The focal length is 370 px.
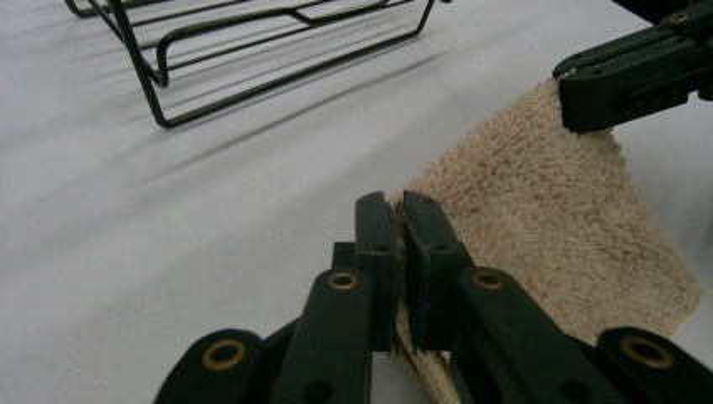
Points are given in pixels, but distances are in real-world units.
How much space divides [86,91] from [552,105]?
21.8 centimetres

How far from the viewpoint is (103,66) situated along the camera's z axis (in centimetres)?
19.8

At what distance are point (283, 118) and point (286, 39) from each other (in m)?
0.075

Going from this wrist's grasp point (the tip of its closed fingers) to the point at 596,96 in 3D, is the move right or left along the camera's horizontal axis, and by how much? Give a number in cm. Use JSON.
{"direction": "right", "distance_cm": 7.8}

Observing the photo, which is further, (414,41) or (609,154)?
(414,41)

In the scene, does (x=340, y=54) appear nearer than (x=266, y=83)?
No

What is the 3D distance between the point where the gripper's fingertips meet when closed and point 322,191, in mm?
74

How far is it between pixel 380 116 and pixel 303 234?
0.093 metres

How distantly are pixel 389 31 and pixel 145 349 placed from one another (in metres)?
0.253

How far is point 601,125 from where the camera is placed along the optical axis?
139 mm

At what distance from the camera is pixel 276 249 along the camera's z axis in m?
0.159

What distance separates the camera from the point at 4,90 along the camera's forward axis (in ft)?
0.580

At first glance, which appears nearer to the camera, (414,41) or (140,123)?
(140,123)

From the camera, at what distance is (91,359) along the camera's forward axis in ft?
0.405

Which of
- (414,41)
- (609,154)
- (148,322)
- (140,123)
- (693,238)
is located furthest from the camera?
(414,41)

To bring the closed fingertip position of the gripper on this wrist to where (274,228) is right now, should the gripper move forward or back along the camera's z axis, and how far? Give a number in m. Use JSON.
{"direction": "forward", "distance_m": 0.051}

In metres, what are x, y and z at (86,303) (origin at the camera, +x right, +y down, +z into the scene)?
(-0.099, 0.037, 0.132)

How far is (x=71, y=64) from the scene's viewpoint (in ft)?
0.637

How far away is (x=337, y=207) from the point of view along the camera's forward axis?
17.7 centimetres

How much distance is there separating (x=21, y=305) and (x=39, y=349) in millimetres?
18

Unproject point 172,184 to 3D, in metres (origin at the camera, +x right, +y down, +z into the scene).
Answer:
(-0.085, -0.008, 0.166)

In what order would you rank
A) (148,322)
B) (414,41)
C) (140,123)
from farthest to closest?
(414,41), (140,123), (148,322)

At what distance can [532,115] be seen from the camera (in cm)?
11.9

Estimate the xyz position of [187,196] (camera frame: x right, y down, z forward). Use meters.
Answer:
(-0.077, -0.003, 0.164)

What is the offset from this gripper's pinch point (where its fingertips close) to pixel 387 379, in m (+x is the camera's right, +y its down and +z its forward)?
(0.002, 0.060, 0.024)

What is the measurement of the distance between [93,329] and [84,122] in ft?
0.341

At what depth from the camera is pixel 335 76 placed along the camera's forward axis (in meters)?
0.232
